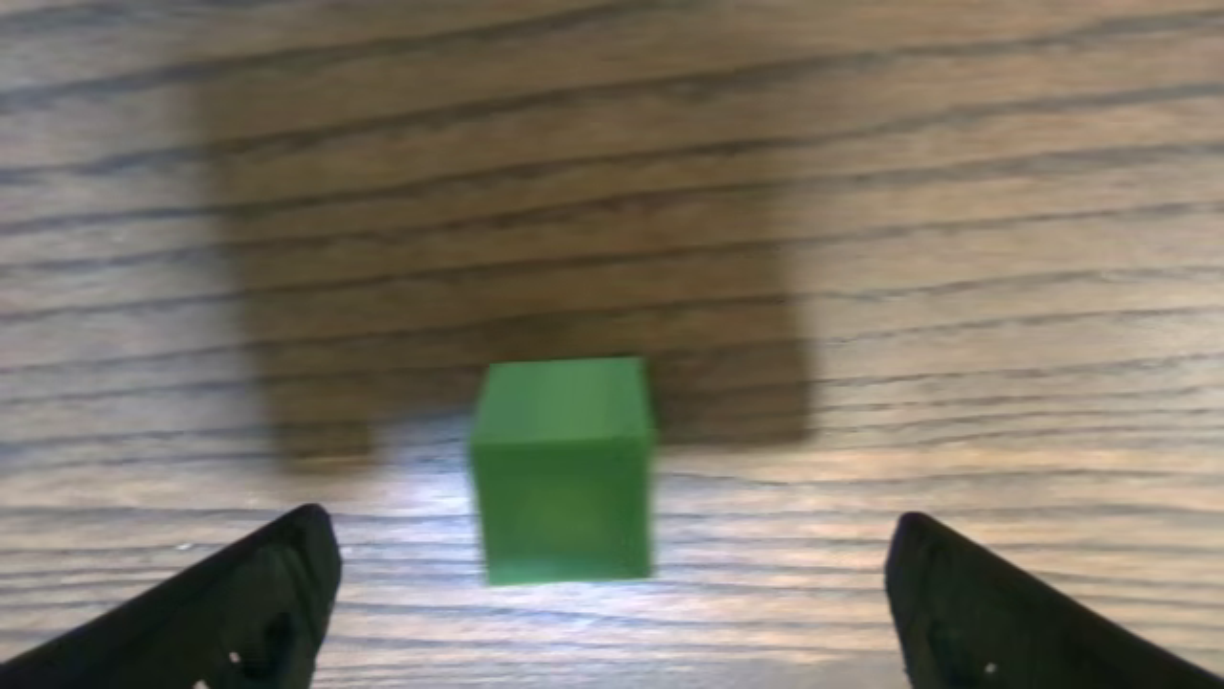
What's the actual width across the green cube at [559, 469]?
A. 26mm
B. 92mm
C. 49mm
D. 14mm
A
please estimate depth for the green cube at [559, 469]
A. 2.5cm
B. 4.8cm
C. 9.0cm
C
